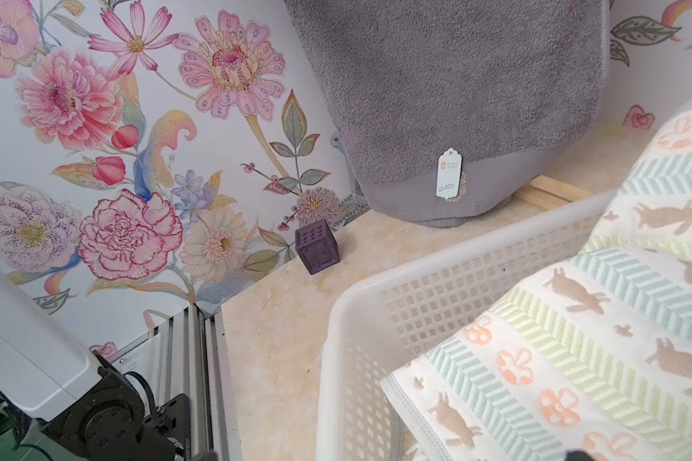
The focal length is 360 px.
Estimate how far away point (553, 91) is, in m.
0.432
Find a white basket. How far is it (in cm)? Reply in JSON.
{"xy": [406, 308], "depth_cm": 36.1}
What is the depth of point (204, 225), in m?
0.630
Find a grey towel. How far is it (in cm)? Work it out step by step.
Location: (456, 57)
Endpoints: (325, 96), (600, 96)
Apparent size = 600 - 325 = 275 px
Physical size ≈ 35.9 cm
Distance from the camera = focal length × physical size / apparent size = 360 × 35.9 / 275 = 47.0 cm
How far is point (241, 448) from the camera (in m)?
0.409
